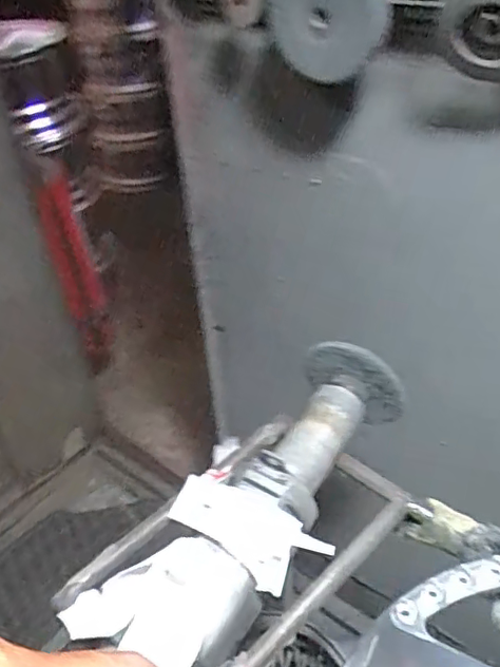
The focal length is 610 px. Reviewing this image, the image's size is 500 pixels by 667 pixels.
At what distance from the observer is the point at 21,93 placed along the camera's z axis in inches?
57.46

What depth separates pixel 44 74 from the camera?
1581mm

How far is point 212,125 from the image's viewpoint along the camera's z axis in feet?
2.663

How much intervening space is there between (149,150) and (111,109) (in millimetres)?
333

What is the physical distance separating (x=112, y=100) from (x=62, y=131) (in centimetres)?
99.9

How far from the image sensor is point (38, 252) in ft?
4.015

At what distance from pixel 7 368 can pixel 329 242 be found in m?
0.800

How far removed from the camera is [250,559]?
51.4 cm

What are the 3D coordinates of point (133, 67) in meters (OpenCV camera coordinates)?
(-0.434, -0.988, 2.301)

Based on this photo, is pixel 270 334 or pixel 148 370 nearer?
pixel 270 334

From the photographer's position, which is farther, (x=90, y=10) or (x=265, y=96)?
(x=90, y=10)

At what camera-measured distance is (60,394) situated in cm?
137.6

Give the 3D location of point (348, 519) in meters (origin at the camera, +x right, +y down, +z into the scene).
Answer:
(0.146, 0.277, 0.893)

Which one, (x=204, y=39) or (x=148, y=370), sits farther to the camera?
(x=148, y=370)

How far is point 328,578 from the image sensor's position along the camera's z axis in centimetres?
54.4

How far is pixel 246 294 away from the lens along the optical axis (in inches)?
35.58

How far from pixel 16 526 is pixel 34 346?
0.434m

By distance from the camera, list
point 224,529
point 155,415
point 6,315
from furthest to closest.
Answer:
point 155,415
point 6,315
point 224,529

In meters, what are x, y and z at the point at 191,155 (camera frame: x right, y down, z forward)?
(-0.081, -0.245, 0.851)

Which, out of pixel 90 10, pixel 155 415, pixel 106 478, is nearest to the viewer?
pixel 106 478

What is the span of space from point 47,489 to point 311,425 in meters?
1.007

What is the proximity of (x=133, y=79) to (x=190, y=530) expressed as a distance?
7.060 ft

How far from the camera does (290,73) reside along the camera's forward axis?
665mm
